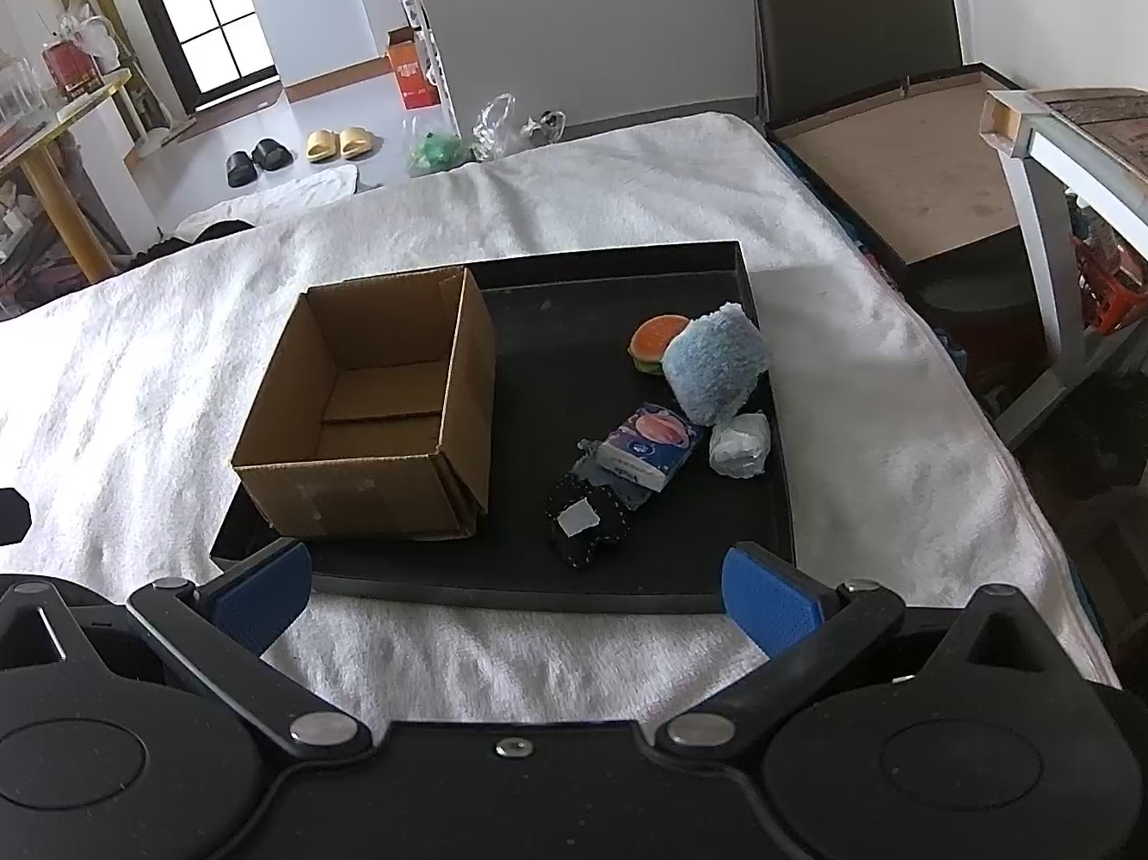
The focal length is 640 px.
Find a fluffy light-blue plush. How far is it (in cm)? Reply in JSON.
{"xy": [714, 360], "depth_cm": 38.3}
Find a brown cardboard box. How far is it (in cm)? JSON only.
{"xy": [370, 418], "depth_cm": 49.7}
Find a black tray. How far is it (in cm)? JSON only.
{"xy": [566, 314], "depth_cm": 55.4}
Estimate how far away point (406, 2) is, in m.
1.593
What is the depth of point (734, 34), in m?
1.468
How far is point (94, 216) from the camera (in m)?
1.495
